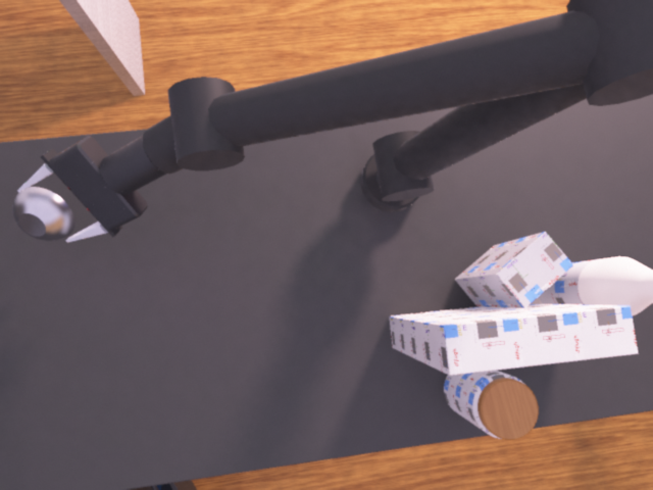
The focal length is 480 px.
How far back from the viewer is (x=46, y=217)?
25.59 inches

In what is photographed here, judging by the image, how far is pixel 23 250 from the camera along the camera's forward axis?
2.461 ft

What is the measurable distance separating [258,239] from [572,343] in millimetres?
470

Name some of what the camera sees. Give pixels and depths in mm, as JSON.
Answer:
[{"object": "jar", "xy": [493, 402], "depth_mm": 623}, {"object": "bowl", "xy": [43, 214], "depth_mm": 648}, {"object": "box", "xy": [513, 336], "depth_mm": 498}]

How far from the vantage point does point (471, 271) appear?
29.56 inches

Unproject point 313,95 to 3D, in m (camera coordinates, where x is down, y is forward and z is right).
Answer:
(-0.146, 0.472, -0.012)

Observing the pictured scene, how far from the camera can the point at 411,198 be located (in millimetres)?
766

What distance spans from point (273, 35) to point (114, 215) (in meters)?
1.394

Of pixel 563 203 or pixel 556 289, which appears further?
pixel 563 203

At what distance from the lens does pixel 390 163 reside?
2.230 ft

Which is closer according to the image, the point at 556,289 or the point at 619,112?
the point at 556,289

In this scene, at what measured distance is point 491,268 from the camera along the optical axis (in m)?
0.671

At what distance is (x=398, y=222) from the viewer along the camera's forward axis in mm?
796

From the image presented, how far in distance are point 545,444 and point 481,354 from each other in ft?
4.843

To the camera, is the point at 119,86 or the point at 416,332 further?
the point at 119,86

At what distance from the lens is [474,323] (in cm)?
49.7

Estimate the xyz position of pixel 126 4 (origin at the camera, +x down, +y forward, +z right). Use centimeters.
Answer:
(-80.7, 162.4, -67.3)

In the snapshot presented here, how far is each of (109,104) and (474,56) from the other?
163.5cm
